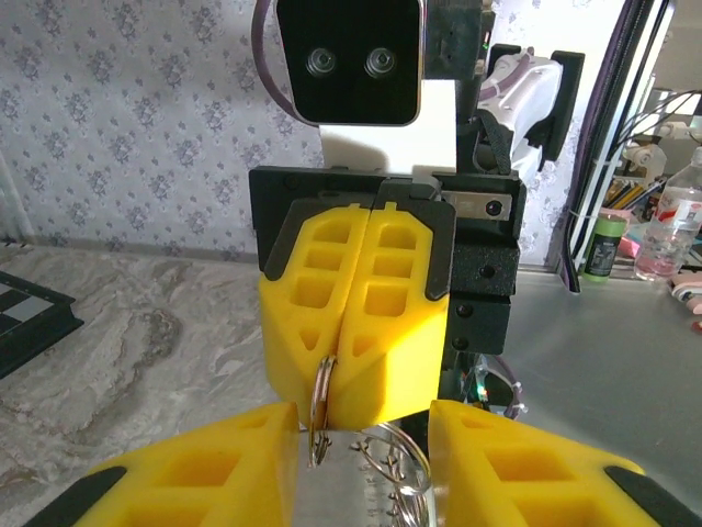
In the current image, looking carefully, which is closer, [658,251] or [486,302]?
[486,302]

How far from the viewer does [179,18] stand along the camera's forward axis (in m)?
0.621

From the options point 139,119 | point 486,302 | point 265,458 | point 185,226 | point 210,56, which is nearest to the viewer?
point 265,458

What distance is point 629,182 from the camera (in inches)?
26.93

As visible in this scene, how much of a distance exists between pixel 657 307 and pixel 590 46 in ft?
1.350

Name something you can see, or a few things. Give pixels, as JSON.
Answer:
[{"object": "keyring", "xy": [321, 396]}, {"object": "key", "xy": [408, 505]}]

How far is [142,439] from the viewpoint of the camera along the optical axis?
444 millimetres

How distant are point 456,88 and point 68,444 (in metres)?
0.501

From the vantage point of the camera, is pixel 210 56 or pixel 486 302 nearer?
pixel 486 302

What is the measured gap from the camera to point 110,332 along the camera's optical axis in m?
0.578

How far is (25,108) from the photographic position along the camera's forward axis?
27.85 inches

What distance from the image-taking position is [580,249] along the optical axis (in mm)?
712

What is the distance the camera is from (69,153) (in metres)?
0.743

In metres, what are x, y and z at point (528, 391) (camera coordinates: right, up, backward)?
(0.210, -0.155, -0.522)

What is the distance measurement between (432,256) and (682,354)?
25.67 inches

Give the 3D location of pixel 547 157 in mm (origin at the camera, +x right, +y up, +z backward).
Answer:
(216, 120, -482)

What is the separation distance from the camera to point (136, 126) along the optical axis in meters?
0.711

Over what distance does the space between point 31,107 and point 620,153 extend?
3.071 ft
